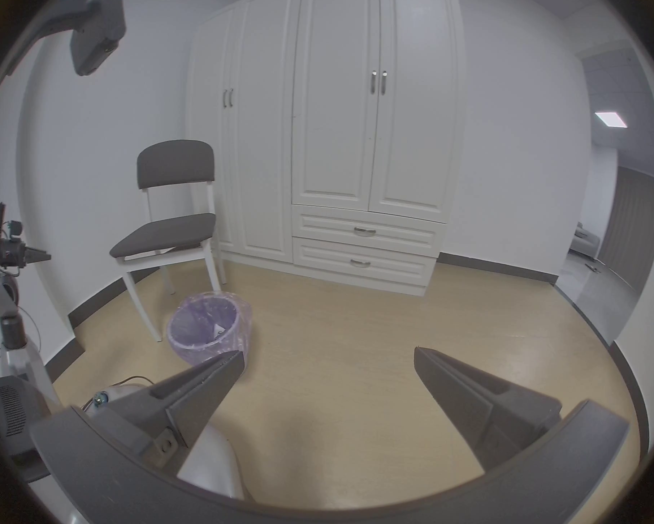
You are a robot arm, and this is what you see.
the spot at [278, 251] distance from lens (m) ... 1.12
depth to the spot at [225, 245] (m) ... 1.22
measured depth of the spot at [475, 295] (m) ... 1.04
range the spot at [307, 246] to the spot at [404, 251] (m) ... 0.53
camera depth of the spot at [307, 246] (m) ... 1.06
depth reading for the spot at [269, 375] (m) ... 0.58
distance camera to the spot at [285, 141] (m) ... 0.82
